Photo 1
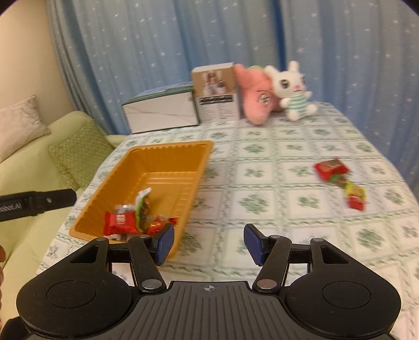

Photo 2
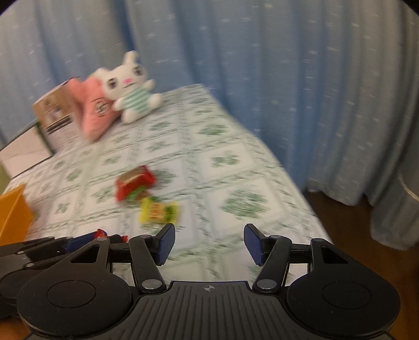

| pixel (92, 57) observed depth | 56.6cm |
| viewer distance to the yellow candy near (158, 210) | 22.8cm |
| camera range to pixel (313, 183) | 106.7cm |
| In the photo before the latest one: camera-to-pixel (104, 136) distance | 125.7cm |
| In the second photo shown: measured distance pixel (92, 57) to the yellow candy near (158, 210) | 75.2cm |
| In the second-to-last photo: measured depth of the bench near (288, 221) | 29.7cm |
